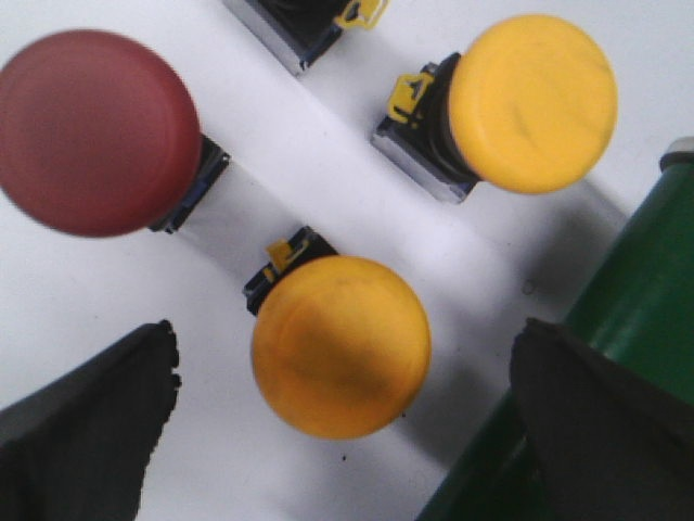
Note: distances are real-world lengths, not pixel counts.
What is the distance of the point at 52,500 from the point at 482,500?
95 millimetres

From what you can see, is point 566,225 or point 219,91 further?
point 566,225

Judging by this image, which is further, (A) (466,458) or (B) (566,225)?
(B) (566,225)

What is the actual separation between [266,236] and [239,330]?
0.110 ft

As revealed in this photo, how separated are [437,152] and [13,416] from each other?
11.5cm

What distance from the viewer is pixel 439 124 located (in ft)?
0.464

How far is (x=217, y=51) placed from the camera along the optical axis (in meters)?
0.175

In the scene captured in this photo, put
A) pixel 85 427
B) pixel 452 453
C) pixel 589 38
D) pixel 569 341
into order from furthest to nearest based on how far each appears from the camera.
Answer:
1. pixel 452 453
2. pixel 589 38
3. pixel 569 341
4. pixel 85 427

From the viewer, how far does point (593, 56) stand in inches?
4.63

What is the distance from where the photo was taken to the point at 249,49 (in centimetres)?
17.7

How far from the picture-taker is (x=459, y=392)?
196 millimetres

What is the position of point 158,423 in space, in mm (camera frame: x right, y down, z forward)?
(-37, 37, 105)

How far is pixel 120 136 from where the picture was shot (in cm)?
10.0

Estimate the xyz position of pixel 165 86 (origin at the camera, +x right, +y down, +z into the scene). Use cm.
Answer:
(-3.4, -2.8, 10.1)

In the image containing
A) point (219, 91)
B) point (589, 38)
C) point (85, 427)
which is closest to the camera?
point (85, 427)

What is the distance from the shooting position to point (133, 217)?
10.2cm

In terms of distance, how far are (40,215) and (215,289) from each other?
8.4 cm

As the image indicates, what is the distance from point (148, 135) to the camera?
101mm

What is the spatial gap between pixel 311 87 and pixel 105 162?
96 mm

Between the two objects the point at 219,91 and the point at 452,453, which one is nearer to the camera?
the point at 219,91

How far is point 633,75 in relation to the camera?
20.2 centimetres

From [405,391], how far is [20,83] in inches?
3.75

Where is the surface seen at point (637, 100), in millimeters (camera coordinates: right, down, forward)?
(109, -51, 202)
